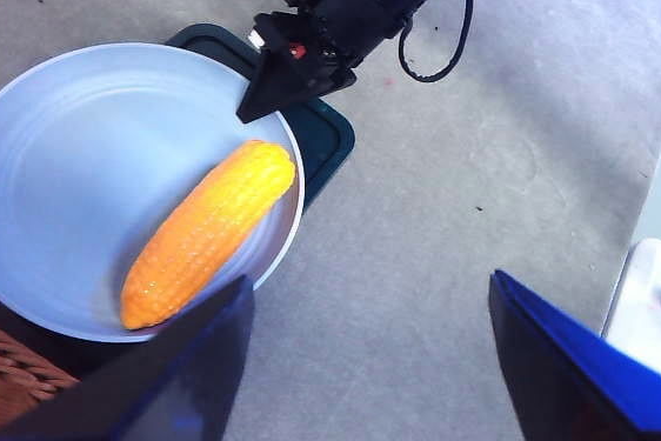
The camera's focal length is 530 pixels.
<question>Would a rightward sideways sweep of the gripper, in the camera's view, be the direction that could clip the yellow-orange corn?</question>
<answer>No.</answer>
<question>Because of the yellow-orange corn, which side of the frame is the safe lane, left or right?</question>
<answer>Right.</answer>
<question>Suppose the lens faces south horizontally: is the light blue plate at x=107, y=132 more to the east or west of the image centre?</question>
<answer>East.</answer>
